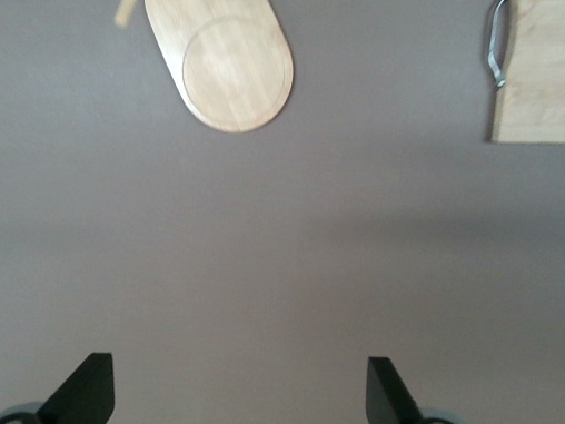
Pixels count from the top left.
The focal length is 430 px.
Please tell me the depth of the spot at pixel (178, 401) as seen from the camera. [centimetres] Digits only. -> 61.3
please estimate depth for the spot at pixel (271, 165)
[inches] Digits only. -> 21.0
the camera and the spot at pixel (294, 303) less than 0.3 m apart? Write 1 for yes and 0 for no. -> 0
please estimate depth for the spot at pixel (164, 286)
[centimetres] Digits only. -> 57.1
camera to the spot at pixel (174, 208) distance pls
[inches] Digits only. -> 21.5
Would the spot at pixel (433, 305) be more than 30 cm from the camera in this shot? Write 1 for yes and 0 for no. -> 1
